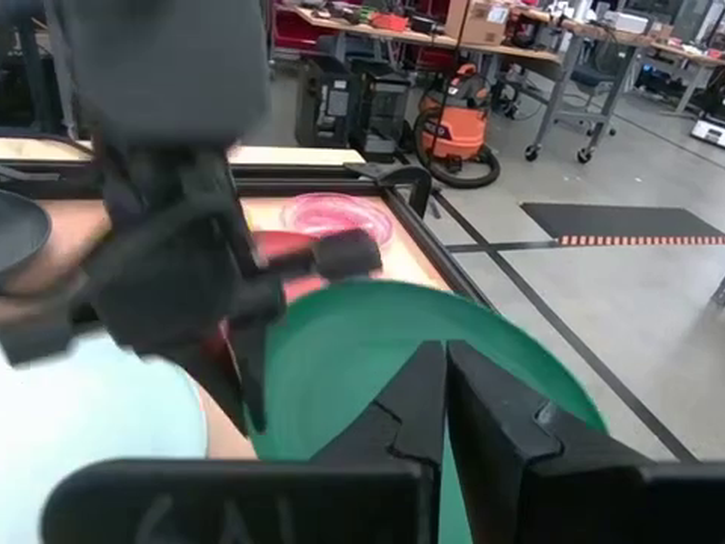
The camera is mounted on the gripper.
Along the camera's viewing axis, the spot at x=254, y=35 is 0.17 metres out.
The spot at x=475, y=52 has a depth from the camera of 3.28 metres.
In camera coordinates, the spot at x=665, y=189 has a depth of 3.68 metres.
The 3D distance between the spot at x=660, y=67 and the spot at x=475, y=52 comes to 3.91 metres.
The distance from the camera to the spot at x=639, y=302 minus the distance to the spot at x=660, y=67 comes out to -3.43 metres.
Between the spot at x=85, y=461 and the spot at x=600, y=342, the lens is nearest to the spot at x=85, y=461.
